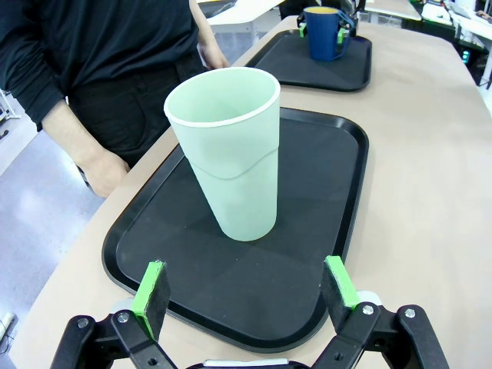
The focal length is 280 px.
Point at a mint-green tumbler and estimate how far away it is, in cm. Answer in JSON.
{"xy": [233, 103], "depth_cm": 23.6}
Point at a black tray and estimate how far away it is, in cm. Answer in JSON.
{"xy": [284, 57], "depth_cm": 59.5}
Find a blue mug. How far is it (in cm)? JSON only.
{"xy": [321, 18], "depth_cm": 47.6}
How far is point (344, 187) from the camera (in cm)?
32.6
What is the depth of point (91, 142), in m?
0.442
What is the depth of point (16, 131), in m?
2.540
